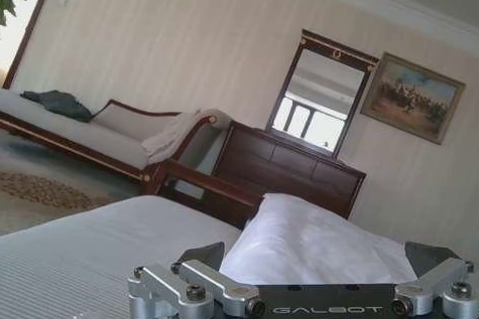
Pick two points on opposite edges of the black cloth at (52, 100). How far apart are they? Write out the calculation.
Real size ~ 53.7 cm
Edges: (26, 91), (90, 113)
Apparent size = sqrt((90 - 26)**2 + (113 - 91)**2) = 68 px
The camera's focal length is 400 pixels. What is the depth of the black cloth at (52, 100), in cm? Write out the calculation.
Distance = focal length * real size / apparent size = 400 * 53.7 / 68 = 315.9 cm
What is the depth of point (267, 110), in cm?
363.3
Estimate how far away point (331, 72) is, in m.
3.596
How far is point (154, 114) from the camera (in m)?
3.565
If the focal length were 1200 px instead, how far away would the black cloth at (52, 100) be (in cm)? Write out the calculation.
Distance = focal length * real size / apparent size = 1200 * 53.7 / 68 = 947.6 cm
